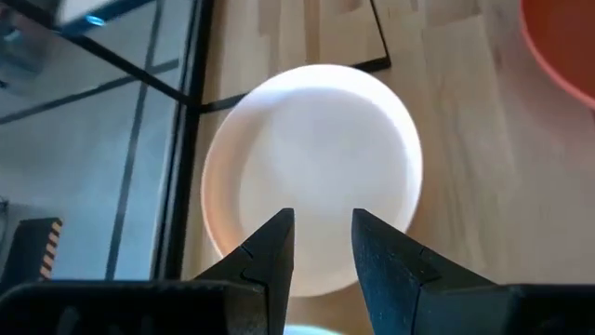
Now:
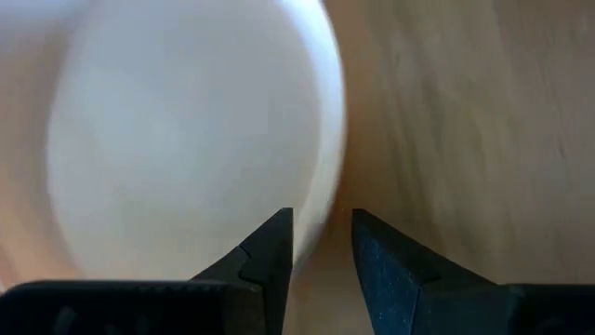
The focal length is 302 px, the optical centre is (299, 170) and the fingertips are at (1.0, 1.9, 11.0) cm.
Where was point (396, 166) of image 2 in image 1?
[450, 219]
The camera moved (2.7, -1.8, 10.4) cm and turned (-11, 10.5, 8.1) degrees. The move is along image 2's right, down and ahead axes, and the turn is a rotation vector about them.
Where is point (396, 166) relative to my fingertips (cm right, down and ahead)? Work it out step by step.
Match in image 1: (450, 219)
Lens distortion: small
With the camera's turn undone = (450, 219) rotated by (11, -10.5, -8.1) degrees = (386, 143)
Disparity in y = 143 - 166 = -23 px
Pixels from centre = 143 - 170 = -27 px
Depth = (focal length * move down - pixels from centre * move ahead) / disparity = (302 * (-1.8) - (-27) * 10.4) / (-23) = (-543.6 - (-280.8)) / (-23) = -262.8 / (-23) = 11.4 cm
Right of the camera = (x - centre x) * depth / focal length = (396 - 299) * 11.4 / 302 = 3.7 cm
Down from the camera = (y - centre y) * depth / focal length = (166 - 170) * 11.4 / 302 = -0.2 cm
Offset = (right, down, depth) - fingertips = (3.7, -0.2, 11.4) - (1.0, 1.9, 11.0) = (2.7, -2.1, 0.4) cm
Would the fingertips close on that exact spot? maybe
